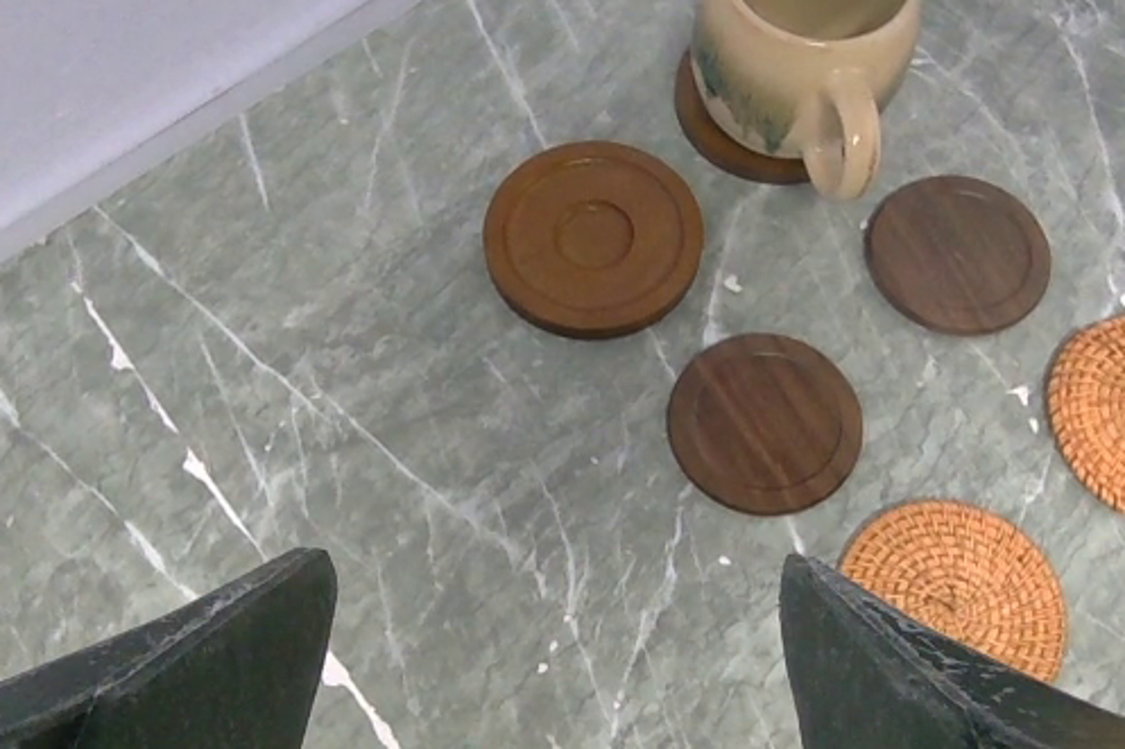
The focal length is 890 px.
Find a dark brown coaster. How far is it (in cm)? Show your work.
Location: (763, 417)
Edges: (668, 425), (861, 425)
Size in pixels = 861 − 668 = 193 px
True size ≈ 8.9 cm
Distance from the camera = focal length × true size / size in pixels = 890 × 8.9 / 193 = 41.0 cm
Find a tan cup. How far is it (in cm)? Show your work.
Location: (784, 39)
Edges: (698, 14), (902, 76)
Size in pixels = √((902 − 698)² + (76 − 14)²) = 213 px
True size ≈ 9.5 cm
Distance from the camera = focal length × true size / size in pixels = 890 × 9.5 / 213 = 39.7 cm
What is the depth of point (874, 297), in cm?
43.7
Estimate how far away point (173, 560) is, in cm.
40.5
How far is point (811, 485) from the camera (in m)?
0.400
